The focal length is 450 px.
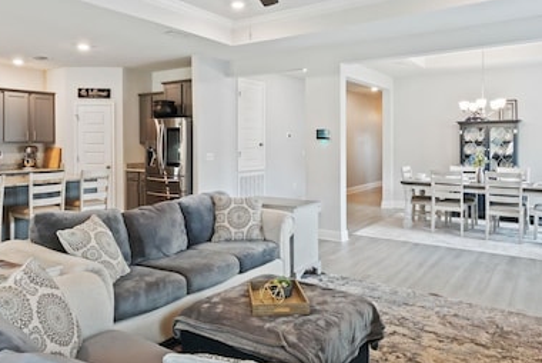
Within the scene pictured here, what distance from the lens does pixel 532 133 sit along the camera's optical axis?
8.12 meters

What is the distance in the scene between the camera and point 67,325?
6.00ft

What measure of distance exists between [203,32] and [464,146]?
570 cm

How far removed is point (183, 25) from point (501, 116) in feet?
20.4

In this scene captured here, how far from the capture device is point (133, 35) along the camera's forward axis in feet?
17.3

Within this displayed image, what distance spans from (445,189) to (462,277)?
88.2 inches

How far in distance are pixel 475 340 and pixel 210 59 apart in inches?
202

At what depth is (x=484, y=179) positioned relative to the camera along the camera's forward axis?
22.0 ft

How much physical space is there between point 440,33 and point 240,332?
4.49m

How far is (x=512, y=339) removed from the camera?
3.28 metres

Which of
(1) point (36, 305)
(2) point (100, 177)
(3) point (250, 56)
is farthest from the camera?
(3) point (250, 56)

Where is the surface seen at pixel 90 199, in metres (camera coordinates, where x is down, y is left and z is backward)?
(0.20, 2.11, -5.20)

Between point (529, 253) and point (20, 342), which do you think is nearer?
point (20, 342)

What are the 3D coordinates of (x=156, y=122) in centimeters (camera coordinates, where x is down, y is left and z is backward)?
(-96, 184, -705)

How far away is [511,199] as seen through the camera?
21.1ft

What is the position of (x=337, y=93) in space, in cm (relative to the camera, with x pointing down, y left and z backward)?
(-123, -91, -622)

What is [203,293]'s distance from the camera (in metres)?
3.23

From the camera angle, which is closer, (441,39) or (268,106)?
(441,39)

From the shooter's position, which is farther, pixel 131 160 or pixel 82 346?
pixel 131 160

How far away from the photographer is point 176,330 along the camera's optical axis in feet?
8.29

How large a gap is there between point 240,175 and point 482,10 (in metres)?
4.36

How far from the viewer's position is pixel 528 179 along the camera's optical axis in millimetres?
7791

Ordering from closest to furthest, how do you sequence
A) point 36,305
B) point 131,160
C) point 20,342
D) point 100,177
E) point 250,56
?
1. point 20,342
2. point 36,305
3. point 100,177
4. point 250,56
5. point 131,160
